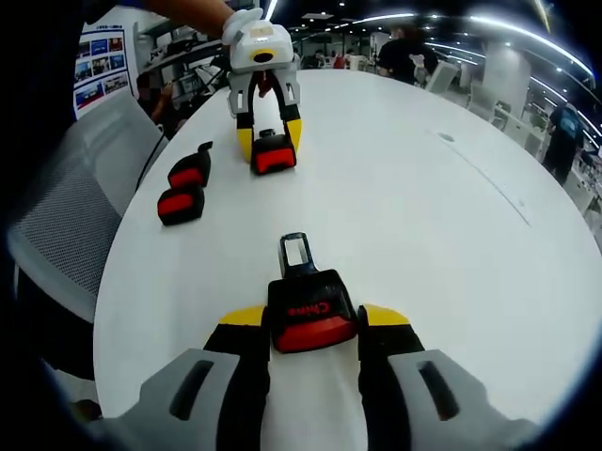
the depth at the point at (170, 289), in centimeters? 14.0 centimeters.
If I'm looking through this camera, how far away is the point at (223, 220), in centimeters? 19.2 centimeters.
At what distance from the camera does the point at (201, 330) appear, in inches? 4.7 inches.
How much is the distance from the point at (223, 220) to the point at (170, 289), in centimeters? 8.9 centimeters.
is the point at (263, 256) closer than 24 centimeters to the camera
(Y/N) Y.
